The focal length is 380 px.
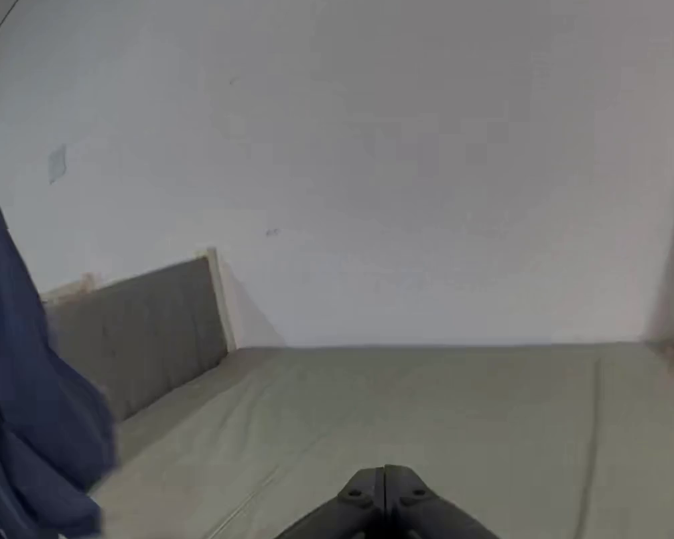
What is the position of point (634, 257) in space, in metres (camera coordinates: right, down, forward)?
(0.799, -0.056, 0.819)

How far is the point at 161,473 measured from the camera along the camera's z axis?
25.11 inches

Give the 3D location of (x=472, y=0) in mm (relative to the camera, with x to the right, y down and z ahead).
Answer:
(348, -768, 857)

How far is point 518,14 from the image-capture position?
2.680ft

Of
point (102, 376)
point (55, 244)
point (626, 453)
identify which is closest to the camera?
point (626, 453)

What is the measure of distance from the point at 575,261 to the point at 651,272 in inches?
9.27

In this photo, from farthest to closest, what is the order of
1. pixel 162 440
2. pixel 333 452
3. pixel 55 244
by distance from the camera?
pixel 55 244 > pixel 162 440 > pixel 333 452

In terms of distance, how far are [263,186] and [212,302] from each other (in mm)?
440

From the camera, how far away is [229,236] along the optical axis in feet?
4.32

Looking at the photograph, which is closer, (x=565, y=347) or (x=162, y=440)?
(x=162, y=440)

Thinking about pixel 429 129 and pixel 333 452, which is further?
pixel 429 129

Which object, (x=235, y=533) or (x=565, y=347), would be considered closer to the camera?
(x=235, y=533)

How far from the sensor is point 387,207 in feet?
3.53

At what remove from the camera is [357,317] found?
1.18 meters

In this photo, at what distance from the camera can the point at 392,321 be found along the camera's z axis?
1137mm

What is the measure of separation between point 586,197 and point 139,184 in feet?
5.26

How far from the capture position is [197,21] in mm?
1203

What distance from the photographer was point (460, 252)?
1019 mm

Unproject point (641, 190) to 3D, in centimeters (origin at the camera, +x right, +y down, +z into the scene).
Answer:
(79.5, -23.9, 78.3)

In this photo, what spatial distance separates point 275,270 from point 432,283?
52.1 centimetres

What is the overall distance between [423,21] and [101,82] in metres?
1.45

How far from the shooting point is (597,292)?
87.9 cm

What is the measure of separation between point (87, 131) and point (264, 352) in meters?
1.39
